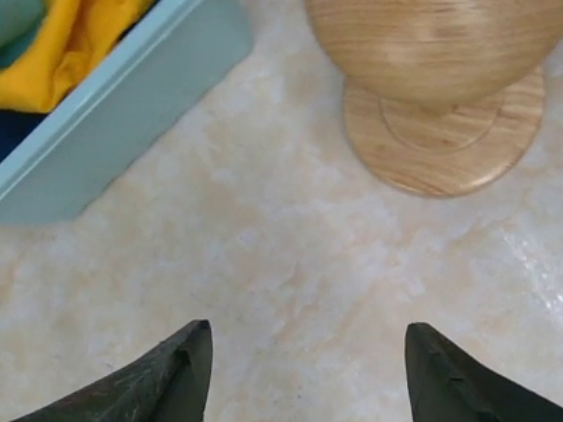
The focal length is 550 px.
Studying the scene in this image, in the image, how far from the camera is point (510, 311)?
0.404m

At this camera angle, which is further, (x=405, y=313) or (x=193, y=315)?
(x=193, y=315)

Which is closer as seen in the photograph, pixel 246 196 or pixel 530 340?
pixel 530 340

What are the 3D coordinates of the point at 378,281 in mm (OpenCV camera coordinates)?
(79, 57, 435)

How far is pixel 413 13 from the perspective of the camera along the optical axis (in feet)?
0.712

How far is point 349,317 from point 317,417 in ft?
0.286

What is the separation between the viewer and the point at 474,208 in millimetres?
421

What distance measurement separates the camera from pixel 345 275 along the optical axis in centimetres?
44.3

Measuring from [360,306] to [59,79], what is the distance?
293 millimetres

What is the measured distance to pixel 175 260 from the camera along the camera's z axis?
19.18 inches

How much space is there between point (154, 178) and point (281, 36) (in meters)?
0.167

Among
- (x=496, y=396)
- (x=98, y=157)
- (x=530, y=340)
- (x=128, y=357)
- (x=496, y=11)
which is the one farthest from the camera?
(x=128, y=357)

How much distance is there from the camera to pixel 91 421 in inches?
3.18

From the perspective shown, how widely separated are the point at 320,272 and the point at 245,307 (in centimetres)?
7.2

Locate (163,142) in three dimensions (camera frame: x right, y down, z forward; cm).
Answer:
(-10.5, -6.1, 50.3)

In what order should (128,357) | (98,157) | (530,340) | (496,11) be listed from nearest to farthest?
(496,11) < (530,340) < (98,157) < (128,357)

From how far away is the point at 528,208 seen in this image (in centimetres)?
40.9

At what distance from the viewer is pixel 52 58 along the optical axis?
43.3 centimetres

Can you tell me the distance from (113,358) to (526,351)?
13.93 inches

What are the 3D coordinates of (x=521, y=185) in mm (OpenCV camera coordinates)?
(187, -20, 412)

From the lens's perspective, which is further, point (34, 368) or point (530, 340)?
point (34, 368)

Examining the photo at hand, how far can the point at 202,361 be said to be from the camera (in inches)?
5.52

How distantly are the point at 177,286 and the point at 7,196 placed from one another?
15.2 centimetres
